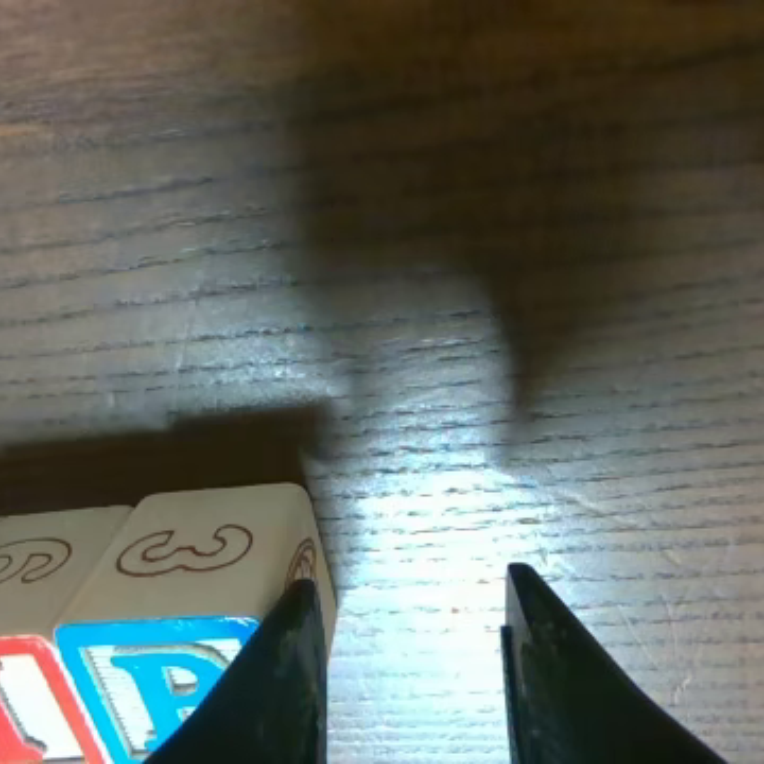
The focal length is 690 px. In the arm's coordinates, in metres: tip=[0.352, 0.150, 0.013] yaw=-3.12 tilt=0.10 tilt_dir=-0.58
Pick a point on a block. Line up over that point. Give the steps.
Block: at (213, 548)
Spot straight below the gripper: (403, 533)
Error right in the image ≈ -0.026 m
Error up in the image ≈ 0.008 m, ignoring height (the point only appears below the landing spot because of the viewpoint)
Image right, in the arm's axes = (cos(yaw), sin(yaw)) = (cos(-3.12), sin(-3.12)) = (-1.000, -0.022)
Image up, in the arm's axes = (-sin(yaw), cos(yaw)) = (0.022, -1.000)
Move = error right * image right + error up * image up = -0.026 * (-1.000, -0.022) + 0.008 * (0.022, -1.000) = (0.026, -0.007) m
Goal = tip + move = (0.352, 0.150) + (0.026, -0.007) = (0.378, 0.143) m
Length of the move = sqrt(0.026^2 + (-0.007)^2) = 0.027 m
Lined up to begin with (within 0.02 m)? 0.027 >= 0.02, so no
